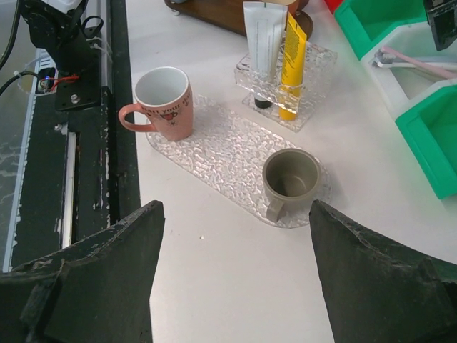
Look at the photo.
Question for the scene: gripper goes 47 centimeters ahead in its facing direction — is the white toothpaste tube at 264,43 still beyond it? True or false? False
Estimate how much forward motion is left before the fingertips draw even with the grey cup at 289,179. Approximately 15.7 centimeters
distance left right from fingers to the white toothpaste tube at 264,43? Right 3.2 centimeters
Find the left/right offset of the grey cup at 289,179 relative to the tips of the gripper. Right 6.4 centimeters
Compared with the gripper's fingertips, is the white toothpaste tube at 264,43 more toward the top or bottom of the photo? Top
